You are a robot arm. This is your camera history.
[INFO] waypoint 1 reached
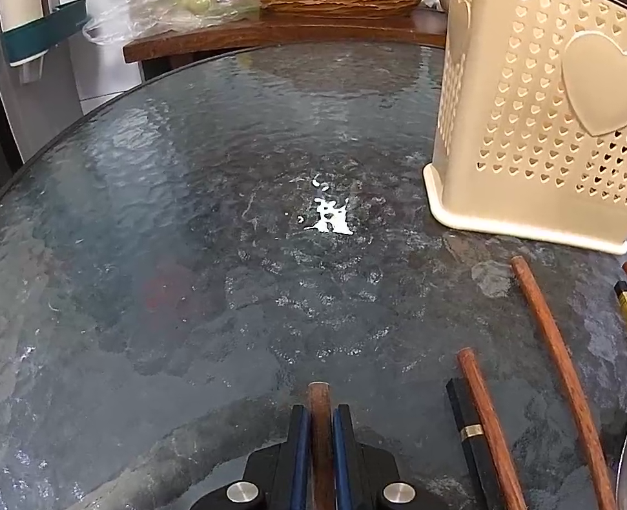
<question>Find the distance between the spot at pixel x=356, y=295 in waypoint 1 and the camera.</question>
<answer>17.0 centimetres</answer>
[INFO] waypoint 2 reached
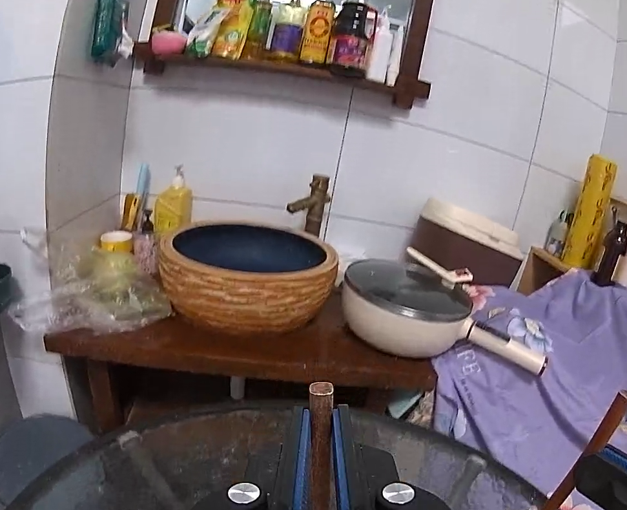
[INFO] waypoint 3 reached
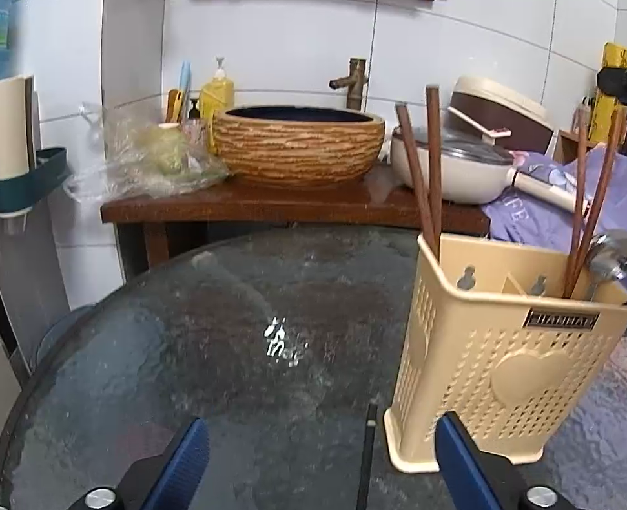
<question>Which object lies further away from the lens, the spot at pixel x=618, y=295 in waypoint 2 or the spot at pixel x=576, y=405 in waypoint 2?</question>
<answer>The spot at pixel x=618, y=295 in waypoint 2</answer>
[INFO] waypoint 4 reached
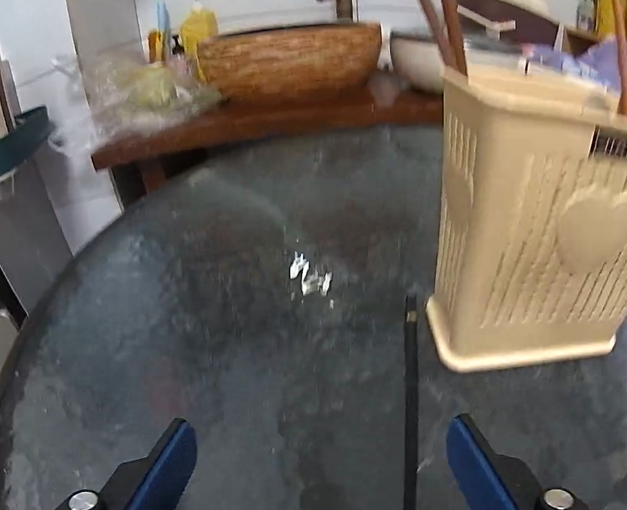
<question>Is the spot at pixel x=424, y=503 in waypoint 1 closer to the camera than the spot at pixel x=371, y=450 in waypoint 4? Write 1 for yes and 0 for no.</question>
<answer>1</answer>
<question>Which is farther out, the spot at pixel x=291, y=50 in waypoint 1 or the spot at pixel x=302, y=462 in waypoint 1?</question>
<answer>The spot at pixel x=291, y=50 in waypoint 1</answer>
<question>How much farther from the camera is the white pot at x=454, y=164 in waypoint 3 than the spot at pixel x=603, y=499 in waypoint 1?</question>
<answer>65.2 centimetres</answer>
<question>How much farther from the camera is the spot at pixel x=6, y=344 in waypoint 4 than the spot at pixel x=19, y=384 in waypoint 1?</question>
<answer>45.2 centimetres</answer>
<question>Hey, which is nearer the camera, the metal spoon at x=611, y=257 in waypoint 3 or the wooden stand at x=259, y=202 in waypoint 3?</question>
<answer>The metal spoon</answer>
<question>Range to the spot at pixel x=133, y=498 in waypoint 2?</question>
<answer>36.8 centimetres</answer>
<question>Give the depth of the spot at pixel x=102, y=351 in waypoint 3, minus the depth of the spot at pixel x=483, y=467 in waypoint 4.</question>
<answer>27.0 centimetres</answer>
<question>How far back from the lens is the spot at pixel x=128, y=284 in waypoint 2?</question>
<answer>74.4 centimetres</answer>
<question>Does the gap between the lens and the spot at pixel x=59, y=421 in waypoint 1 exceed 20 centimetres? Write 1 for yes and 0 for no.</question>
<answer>0</answer>
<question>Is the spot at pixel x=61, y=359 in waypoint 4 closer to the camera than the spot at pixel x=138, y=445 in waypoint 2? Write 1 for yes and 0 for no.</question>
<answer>1</answer>
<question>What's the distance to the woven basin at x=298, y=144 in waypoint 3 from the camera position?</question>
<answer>72.8 centimetres</answer>
